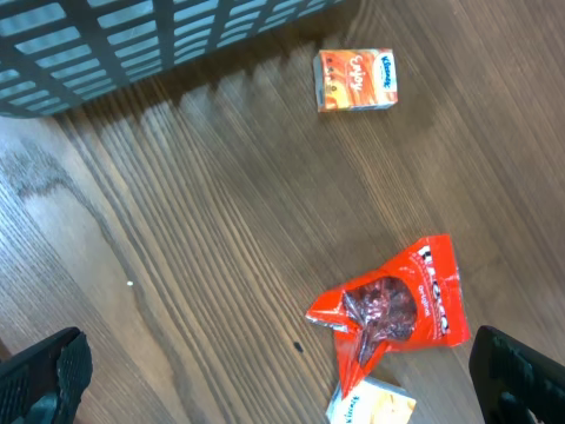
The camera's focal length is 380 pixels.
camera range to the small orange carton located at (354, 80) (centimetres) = 35
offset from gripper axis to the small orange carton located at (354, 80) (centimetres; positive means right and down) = (7, -3)
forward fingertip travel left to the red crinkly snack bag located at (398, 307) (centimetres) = 20
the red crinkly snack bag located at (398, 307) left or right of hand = right
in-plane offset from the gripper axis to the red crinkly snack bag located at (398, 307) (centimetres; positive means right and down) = (11, 16)
